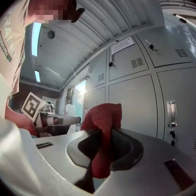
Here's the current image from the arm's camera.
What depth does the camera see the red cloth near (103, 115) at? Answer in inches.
About 4.0 inches
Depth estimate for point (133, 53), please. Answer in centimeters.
About 28.4 centimeters
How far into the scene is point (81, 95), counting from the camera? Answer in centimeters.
About 251.1 centimeters
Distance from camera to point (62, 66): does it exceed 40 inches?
Yep
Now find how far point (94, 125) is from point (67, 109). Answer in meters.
About 1.735 meters
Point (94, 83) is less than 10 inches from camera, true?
Nope
